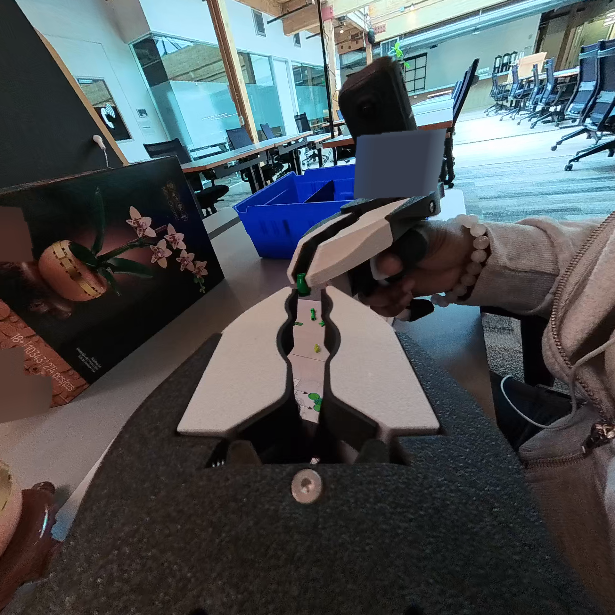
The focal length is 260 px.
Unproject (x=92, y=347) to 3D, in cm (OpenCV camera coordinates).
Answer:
(-23.6, 4.3, 28.3)

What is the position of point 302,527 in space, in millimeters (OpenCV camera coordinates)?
(-1, 38, 44)

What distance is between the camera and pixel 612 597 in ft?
0.392

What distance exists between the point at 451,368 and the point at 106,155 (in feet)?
1.689

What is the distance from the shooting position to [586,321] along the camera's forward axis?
0.555ft

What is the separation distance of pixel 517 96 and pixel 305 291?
709.6 cm

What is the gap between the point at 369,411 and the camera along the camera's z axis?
0.221 feet

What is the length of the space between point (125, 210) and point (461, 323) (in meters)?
0.387

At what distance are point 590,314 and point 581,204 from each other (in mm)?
2723

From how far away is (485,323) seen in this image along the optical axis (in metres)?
1.212

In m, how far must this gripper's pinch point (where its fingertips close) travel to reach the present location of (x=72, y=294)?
0.266

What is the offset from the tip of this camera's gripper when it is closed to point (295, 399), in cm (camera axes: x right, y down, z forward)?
(-1.0, 8.9, 7.9)

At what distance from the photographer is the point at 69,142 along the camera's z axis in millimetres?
346

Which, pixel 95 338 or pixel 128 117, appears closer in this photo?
pixel 95 338

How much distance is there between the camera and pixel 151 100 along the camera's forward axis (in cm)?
420.8

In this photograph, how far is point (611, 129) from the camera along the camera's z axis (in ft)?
7.887

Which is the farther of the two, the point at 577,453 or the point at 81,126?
the point at 81,126

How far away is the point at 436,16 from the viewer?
15.716ft

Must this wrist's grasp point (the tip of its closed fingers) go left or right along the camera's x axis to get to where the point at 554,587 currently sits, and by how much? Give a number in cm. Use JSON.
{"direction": "right", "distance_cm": 3.9}

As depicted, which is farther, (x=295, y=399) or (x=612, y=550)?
(x=295, y=399)

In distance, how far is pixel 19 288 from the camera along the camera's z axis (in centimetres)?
22.8

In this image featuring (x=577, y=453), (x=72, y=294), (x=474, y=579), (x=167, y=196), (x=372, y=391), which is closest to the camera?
(x=474, y=579)

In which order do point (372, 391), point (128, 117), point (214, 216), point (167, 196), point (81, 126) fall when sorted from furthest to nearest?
point (128, 117)
point (214, 216)
point (81, 126)
point (167, 196)
point (372, 391)

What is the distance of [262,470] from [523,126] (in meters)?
6.516

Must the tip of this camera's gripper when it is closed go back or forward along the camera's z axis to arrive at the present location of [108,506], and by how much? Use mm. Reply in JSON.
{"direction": "back", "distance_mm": 93}

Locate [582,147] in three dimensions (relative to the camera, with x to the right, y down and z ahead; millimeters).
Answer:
(3244, -1888, 3044)

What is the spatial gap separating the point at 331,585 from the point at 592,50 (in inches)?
176.79
